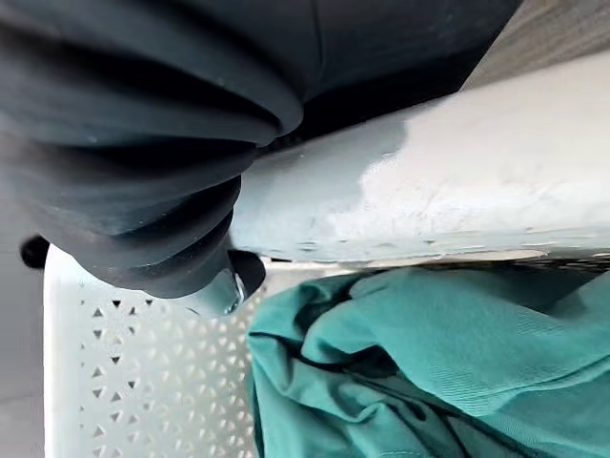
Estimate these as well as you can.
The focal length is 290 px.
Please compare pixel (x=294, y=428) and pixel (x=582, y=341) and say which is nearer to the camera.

Pixel (x=582, y=341).

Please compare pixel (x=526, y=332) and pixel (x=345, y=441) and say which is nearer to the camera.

Pixel (x=526, y=332).

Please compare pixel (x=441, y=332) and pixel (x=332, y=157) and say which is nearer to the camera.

Pixel (x=332, y=157).

